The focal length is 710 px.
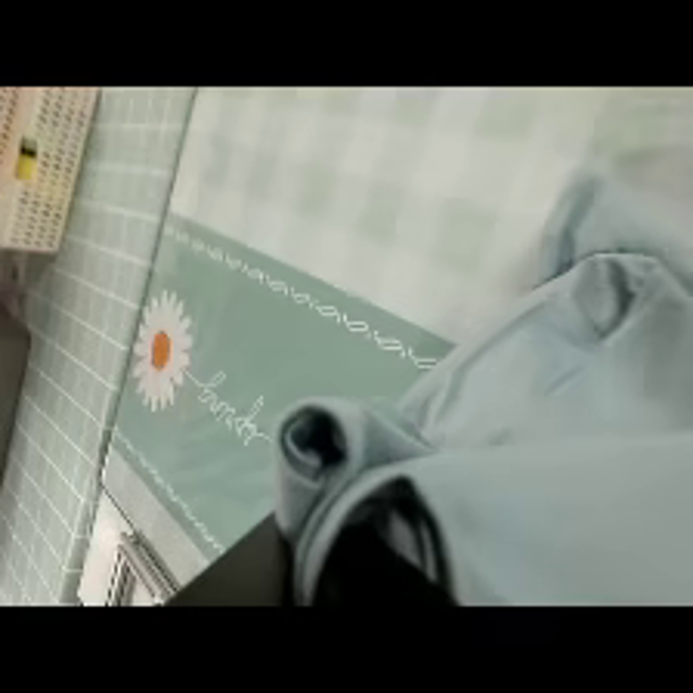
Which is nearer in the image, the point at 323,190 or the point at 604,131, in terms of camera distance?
the point at 604,131

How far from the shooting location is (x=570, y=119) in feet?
1.223

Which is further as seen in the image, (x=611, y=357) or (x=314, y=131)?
(x=314, y=131)

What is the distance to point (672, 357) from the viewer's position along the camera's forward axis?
0.321m

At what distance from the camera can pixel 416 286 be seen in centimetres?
45.1

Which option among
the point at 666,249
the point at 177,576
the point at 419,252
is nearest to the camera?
the point at 666,249

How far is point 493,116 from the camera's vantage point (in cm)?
41.2

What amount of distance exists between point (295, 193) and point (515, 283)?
0.744 feet

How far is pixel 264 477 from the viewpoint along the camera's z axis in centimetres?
56.3

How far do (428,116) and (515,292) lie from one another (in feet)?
0.462

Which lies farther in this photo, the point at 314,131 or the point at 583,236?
the point at 314,131

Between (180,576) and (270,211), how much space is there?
13.32 inches

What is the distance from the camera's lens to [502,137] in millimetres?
406

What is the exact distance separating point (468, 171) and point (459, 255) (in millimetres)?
50

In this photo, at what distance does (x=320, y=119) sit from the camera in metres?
0.539

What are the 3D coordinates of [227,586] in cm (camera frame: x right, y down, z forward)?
(-1.4, 3.9, 13.7)

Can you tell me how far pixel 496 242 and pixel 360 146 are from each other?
14.8 centimetres

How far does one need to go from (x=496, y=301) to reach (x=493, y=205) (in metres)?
0.056

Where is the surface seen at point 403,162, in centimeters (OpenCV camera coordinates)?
(6.8, -14.7, 46.7)

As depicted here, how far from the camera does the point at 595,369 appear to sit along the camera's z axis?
342mm

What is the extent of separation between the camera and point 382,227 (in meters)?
0.478

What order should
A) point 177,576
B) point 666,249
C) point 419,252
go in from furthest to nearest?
1. point 177,576
2. point 419,252
3. point 666,249

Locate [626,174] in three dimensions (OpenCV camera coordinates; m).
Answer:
(0.158, -0.102, 0.346)
